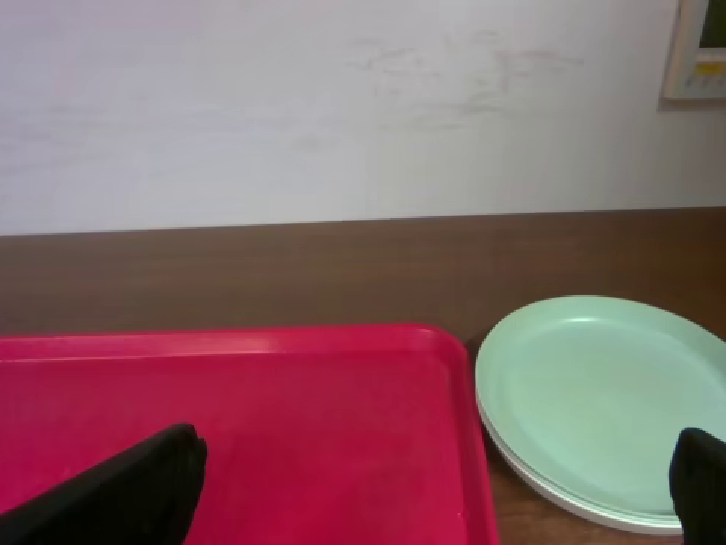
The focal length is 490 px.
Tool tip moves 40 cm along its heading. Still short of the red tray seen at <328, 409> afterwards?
No.
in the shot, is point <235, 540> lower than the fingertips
Yes.
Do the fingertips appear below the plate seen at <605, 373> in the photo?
Yes.
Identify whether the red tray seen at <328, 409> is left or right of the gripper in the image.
Left.
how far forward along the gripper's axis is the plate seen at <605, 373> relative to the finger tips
Around 22.2 cm to go.
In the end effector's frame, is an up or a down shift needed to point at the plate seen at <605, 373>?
In the gripper frame, the vertical direction toward the plate seen at <605, 373> is down.
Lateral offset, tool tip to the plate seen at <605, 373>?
It's 12.3 cm right.
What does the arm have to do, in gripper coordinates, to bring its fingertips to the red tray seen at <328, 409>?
You'd move 7.3 cm left, 15.4 cm down and 19.3 cm forward.
